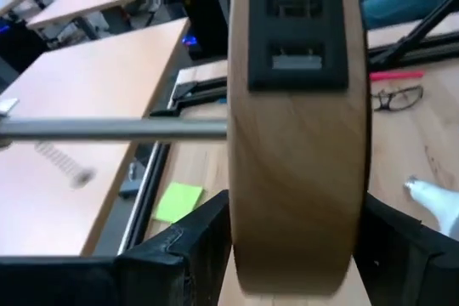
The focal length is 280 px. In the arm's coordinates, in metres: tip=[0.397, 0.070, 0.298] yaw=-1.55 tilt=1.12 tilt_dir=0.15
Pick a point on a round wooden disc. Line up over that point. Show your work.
Round wooden disc: at (298, 144)
Going straight down, the gripper lands at: (292, 203)
Error right in the image ≈ 0.011 m
Error up in the image ≈ -0.019 m (as if seen from straight overhead; perspective puts the point's pixel above the landing spot)
Image right, in the arm's axes = (cos(yaw), sin(yaw)) = (cos(-1.55), sin(-1.55)) = (0.021, -1.000)
Image up, in the arm's axes = (-sin(yaw), cos(yaw)) = (1.000, 0.021)
Move = error right · image right + error up · image up = 0.011 · (0.021, -1.000) + (-0.019) · (1.000, 0.021) = (-0.019, -0.011) m
Goal = tip + move = (0.397, 0.070) + (-0.019, -0.011) = (0.378, 0.059) m
Length of the move = √((-0.019)² + (-0.011)²) = 0.022 m
Lined up before the move (within 0.02 m)? 0.022 ≥ 0.02, so no
